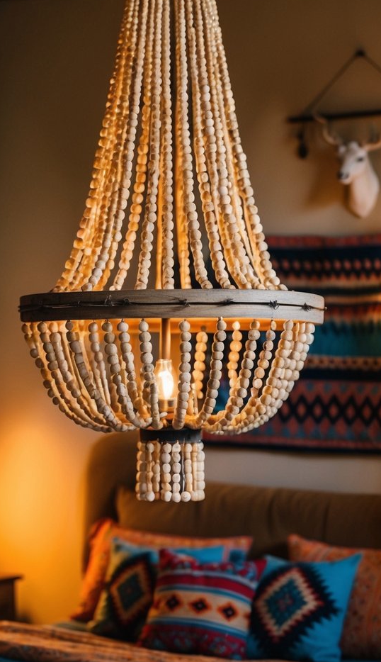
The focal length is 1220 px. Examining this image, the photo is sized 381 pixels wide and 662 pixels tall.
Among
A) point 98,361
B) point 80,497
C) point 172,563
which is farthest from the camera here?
point 80,497

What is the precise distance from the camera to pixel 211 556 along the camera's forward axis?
13.7 feet

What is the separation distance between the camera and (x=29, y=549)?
5278mm

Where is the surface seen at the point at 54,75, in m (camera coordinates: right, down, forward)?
(-0.58, -1.09, 5.17)

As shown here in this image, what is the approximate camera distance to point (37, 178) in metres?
5.20

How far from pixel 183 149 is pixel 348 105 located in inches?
95.8

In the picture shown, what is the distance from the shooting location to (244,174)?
2208 millimetres

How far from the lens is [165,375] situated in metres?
2.15

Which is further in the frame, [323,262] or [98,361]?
[323,262]

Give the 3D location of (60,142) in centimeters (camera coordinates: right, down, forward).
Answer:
(-55, -80, 514)

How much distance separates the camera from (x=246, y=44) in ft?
15.3

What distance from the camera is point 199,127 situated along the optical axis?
2148 millimetres

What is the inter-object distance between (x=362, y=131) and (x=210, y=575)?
1661 mm

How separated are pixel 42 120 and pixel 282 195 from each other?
4.03 ft

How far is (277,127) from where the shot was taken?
460 cm

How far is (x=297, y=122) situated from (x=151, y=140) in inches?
98.3

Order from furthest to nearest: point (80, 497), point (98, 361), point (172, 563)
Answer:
point (80, 497)
point (172, 563)
point (98, 361)

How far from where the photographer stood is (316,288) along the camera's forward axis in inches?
176

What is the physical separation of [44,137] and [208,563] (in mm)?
2048

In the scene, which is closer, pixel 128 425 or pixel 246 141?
pixel 128 425

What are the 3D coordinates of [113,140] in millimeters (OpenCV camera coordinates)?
(-139, -344, 2191)

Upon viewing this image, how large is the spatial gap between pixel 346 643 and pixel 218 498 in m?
0.80
